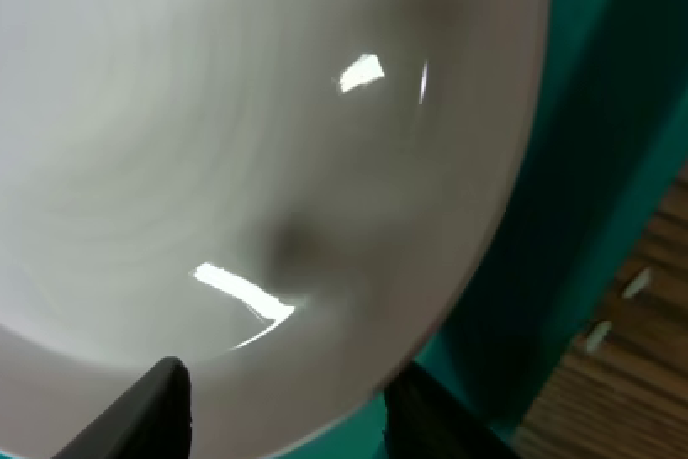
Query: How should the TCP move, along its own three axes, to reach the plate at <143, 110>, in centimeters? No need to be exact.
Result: Shift 3 centimeters to the left, 4 centimeters up and 4 centimeters forward.
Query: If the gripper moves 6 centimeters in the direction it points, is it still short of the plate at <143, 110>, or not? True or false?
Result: False
